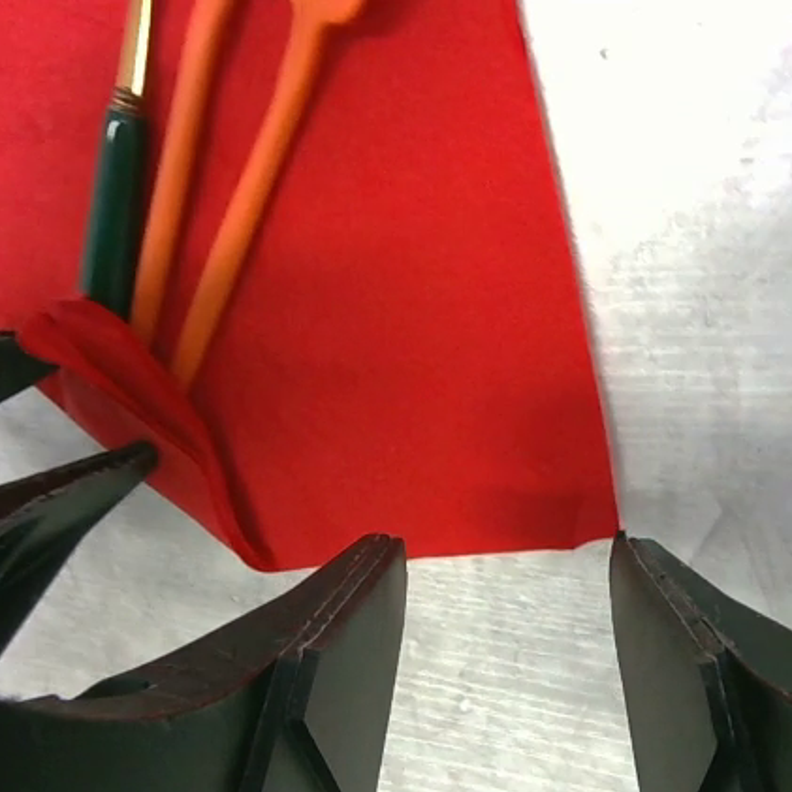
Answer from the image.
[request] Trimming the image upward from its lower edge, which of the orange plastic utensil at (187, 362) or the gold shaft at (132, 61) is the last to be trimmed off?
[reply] the gold shaft
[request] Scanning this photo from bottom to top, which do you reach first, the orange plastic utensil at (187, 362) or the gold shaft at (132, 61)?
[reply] the orange plastic utensil
